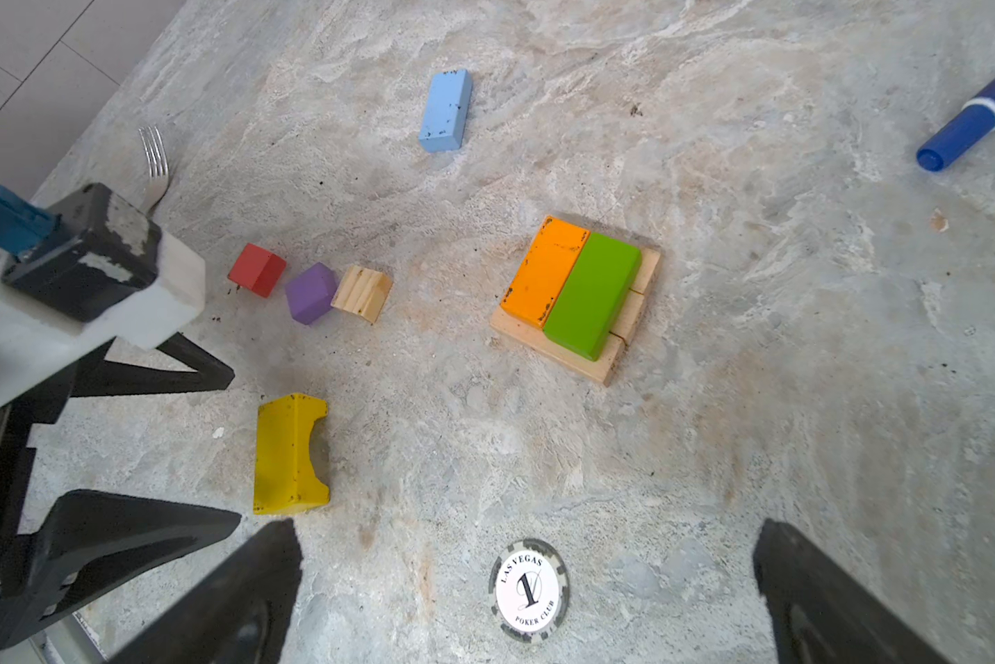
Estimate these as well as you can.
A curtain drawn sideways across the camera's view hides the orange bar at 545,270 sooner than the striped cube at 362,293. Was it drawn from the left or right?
right
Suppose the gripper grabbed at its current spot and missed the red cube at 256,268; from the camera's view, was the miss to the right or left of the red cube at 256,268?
right
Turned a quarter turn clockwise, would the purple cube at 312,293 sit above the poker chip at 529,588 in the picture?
yes
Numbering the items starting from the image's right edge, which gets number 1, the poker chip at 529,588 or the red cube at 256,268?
the poker chip
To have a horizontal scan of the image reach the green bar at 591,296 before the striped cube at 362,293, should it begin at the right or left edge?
right
